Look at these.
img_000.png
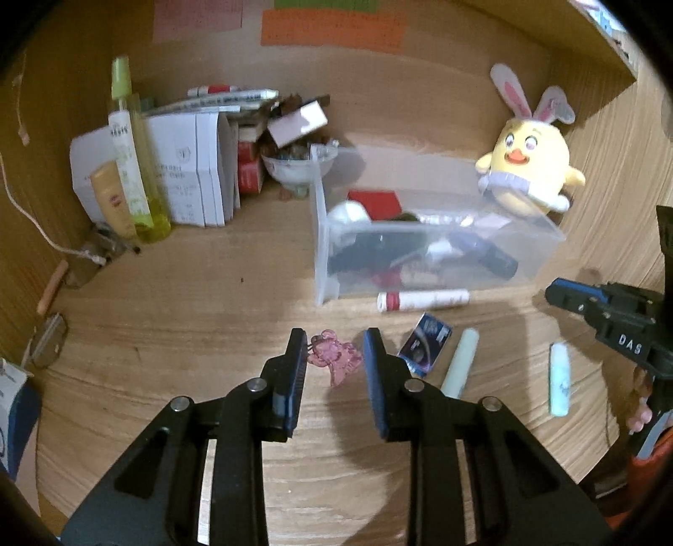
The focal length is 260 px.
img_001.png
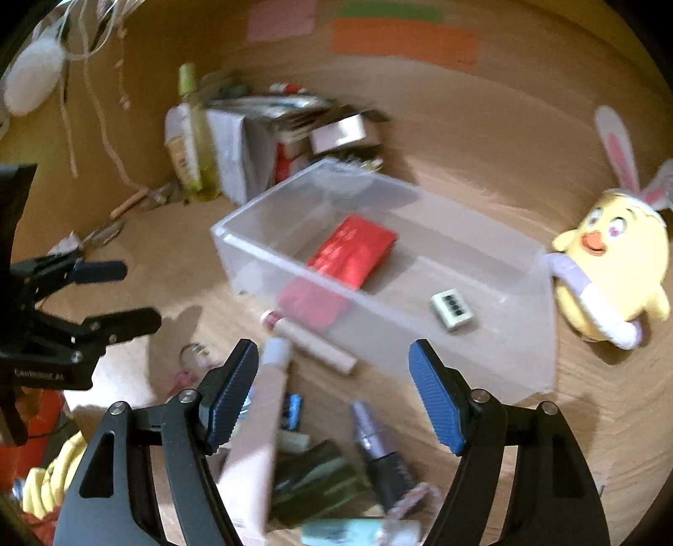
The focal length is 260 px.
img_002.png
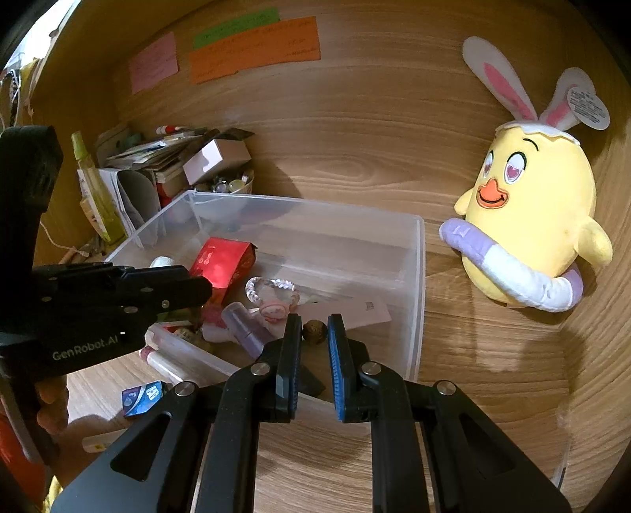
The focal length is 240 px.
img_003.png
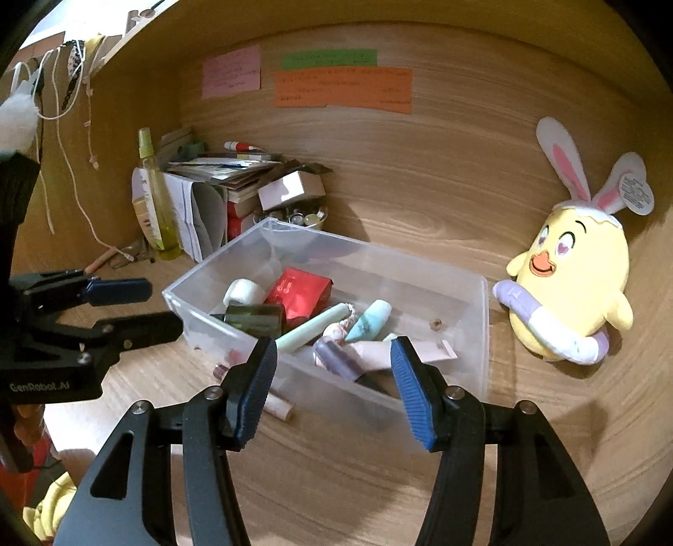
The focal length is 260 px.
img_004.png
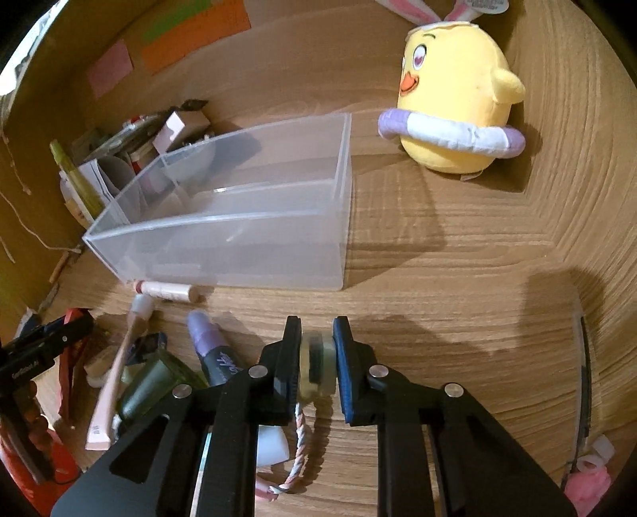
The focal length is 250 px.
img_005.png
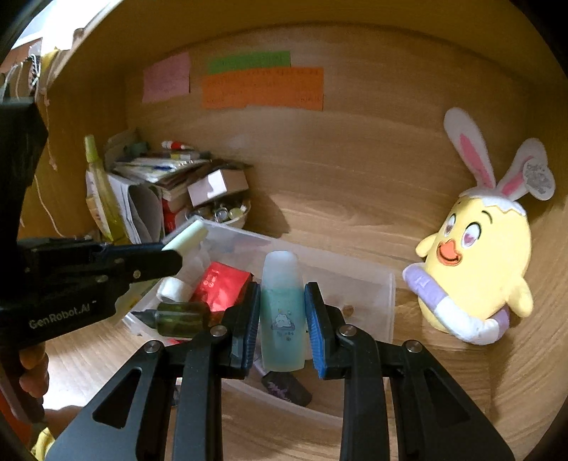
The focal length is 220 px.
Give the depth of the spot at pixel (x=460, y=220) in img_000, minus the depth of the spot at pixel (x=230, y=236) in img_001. 14.3 cm
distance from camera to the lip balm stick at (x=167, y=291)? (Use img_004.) 18.5 cm
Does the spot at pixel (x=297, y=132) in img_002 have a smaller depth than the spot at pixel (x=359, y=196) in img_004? No
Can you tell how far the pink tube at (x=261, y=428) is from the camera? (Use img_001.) 12.7 cm
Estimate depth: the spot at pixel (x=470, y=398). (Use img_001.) 6.8 cm
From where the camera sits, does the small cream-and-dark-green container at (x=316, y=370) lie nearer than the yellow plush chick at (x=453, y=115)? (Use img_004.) Yes
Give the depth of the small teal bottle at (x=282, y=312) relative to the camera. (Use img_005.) 10.8 cm
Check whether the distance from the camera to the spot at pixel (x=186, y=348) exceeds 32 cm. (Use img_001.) No
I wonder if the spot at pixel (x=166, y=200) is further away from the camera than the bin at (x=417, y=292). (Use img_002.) Yes
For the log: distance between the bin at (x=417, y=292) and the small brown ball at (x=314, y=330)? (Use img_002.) 6.2 cm
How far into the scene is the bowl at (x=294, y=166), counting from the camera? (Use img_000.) 29.6 cm
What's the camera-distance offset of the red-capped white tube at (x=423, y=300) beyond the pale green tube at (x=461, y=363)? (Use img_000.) 4.3 cm
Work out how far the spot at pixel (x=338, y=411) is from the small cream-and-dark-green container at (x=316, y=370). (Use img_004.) 4.3 cm
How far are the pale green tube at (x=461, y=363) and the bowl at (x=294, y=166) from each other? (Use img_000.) 27.5 cm
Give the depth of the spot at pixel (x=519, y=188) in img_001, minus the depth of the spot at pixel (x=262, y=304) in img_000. 6.9 cm
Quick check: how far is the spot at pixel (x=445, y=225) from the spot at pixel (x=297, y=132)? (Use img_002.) 22.0 cm
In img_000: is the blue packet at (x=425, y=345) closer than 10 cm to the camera No
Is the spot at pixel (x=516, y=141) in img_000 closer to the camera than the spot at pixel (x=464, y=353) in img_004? No
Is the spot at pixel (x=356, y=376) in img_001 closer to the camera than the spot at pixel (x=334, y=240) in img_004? No
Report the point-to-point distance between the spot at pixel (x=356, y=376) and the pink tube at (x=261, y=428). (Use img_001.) 8.6 cm
